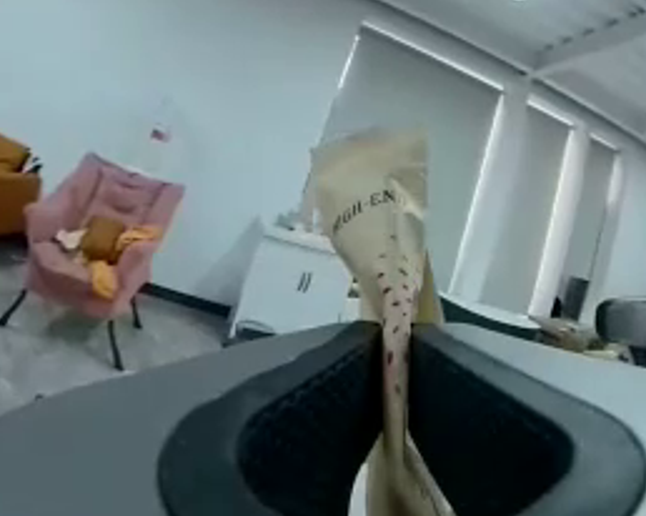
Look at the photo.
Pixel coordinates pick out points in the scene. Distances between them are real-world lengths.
how far is it point (642,156) to point (424,46)
Tell me briefly.
Between point (642,156) and point (424,46), the distance is 328 cm.
how far is it the pink chair at (91,241) to point (544,58)
Use a full sentence.
Between the pink chair at (91,241) and point (544,58), the distance is 383 cm.
how far is it point (451,219) to point (517,196)
Tell me briefly.
Between point (451,219) and point (517,196), the distance is 81 cm.
how far is it point (284,281) to point (116,181)
Tell me briefly.
Between point (284,281) and point (116,181), the distance is 122 cm.
Of the two, point (544,58) and the pink chair at (91,241), which one is farther back? Use a full sentence.
Of the pair point (544,58) and the pink chair at (91,241), the one farther out is point (544,58).
I want to know how far point (284,281) is from the camera. Tell me briefly.
In camera coordinates, point (284,281) has a depth of 257 cm.
Find the depth of point (451,219). Tell me briefly.
The depth at point (451,219) is 345 cm.
Out of point (116,181) and point (642,156), which one is the farther away? Use a full sentence.
Between point (116,181) and point (642,156), the one lying at greater depth is point (642,156).
